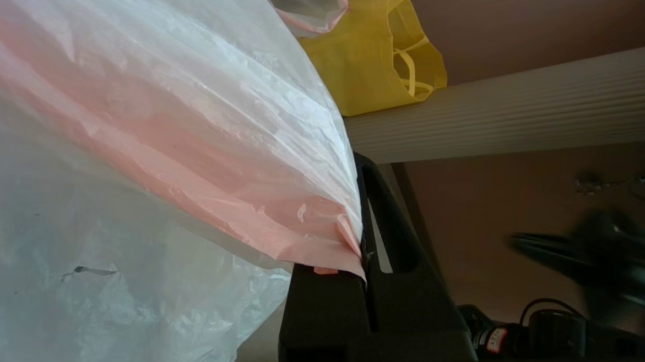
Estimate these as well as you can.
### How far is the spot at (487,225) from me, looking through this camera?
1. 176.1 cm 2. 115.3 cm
2.

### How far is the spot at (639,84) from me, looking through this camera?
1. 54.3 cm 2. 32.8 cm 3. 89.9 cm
1.

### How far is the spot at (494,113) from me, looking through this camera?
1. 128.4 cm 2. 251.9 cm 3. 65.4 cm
3.

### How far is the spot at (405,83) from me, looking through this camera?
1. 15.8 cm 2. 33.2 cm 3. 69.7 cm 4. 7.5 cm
3.

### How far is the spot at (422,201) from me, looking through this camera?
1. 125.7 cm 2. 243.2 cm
1.

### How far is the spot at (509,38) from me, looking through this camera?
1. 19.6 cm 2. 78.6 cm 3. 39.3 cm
2.

